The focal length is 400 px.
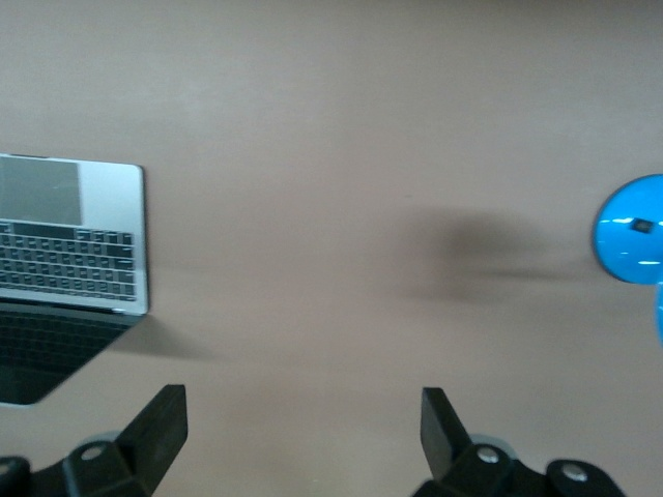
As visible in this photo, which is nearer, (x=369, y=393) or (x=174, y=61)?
(x=174, y=61)

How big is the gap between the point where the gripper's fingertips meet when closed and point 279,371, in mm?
445

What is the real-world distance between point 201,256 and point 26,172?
0.26 meters

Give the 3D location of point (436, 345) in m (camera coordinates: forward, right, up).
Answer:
(0.561, 0.143, -0.134)

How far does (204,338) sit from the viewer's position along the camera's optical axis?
1.911 feet

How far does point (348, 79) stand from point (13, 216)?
493mm

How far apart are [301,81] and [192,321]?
0.36 meters

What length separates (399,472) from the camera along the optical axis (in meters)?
0.62

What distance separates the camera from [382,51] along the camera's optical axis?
47.5cm

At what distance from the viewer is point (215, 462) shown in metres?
0.64

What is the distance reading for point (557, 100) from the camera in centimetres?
47.5

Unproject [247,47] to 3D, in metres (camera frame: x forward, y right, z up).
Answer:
(0.484, -0.106, 0.247)

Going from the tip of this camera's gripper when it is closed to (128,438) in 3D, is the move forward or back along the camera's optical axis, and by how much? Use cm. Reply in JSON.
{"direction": "back", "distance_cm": 5.0}

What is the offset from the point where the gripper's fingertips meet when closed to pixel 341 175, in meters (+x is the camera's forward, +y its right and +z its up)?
(0.350, 0.020, 0.155)

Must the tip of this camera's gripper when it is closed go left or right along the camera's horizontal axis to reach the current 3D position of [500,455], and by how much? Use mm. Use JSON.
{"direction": "right", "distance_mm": 54}

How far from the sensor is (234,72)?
49.2 centimetres

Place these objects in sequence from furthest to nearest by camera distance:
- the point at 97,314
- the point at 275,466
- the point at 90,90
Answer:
the point at 275,466, the point at 97,314, the point at 90,90

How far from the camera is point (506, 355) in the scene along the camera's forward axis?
558mm

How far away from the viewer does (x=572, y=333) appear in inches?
21.44

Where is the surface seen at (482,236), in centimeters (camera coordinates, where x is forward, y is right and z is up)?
(52.1, 19.2, 1.8)

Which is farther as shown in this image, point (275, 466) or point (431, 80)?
point (275, 466)

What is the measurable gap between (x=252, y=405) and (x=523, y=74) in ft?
1.90

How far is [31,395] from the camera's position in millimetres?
396

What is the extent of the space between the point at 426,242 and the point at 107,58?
0.47 meters

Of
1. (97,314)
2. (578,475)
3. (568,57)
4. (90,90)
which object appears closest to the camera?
(578,475)

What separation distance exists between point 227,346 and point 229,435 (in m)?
0.15

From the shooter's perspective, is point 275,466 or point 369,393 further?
point 275,466
